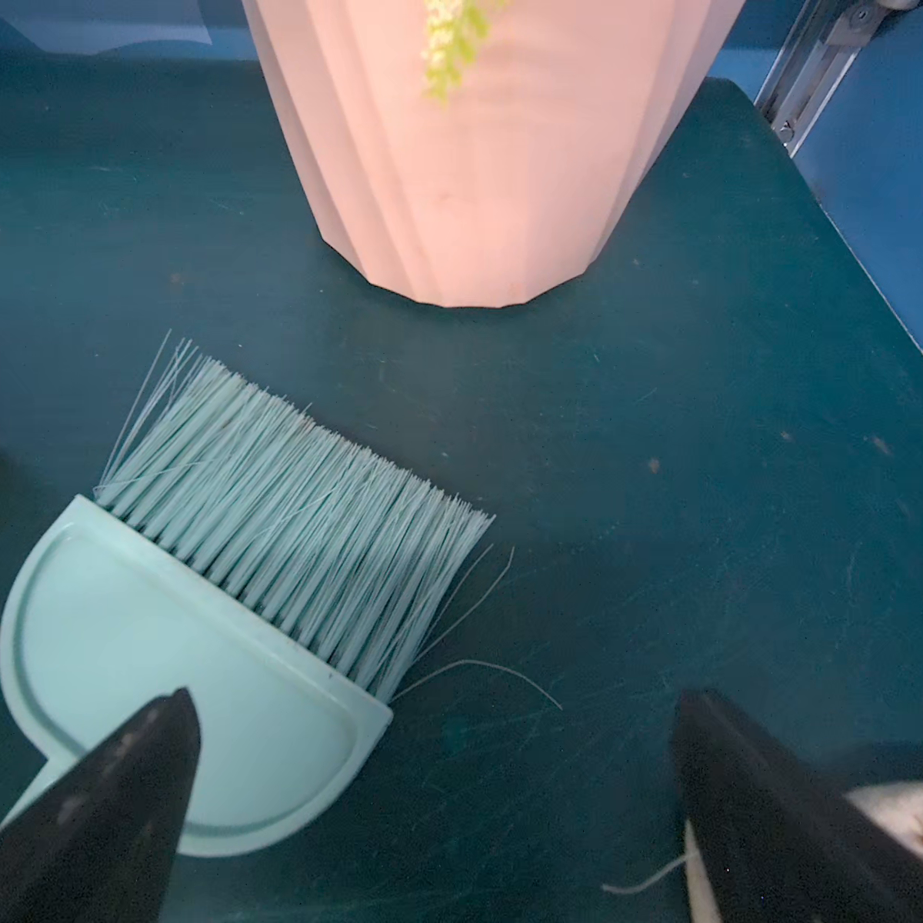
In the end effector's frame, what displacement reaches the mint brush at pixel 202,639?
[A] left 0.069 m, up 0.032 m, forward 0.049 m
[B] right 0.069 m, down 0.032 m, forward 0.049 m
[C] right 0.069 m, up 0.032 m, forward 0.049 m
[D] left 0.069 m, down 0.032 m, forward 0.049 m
[D]
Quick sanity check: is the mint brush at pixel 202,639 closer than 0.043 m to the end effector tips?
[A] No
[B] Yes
[A]
